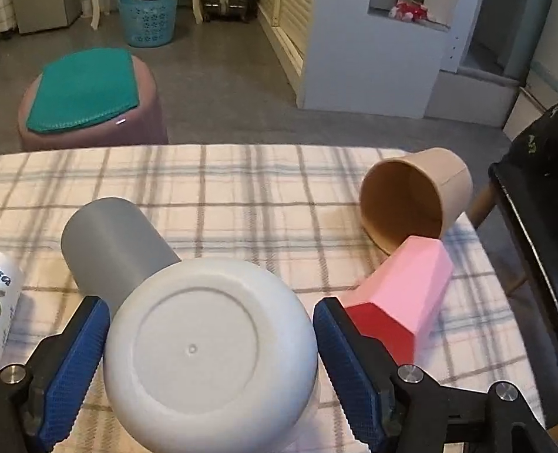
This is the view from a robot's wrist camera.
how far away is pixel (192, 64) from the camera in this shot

1.63 m

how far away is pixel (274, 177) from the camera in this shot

0.36 m

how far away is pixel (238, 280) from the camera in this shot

0.11 m

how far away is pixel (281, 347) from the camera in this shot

0.10 m

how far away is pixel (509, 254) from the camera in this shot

1.09 m

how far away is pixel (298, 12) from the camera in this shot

1.40 m

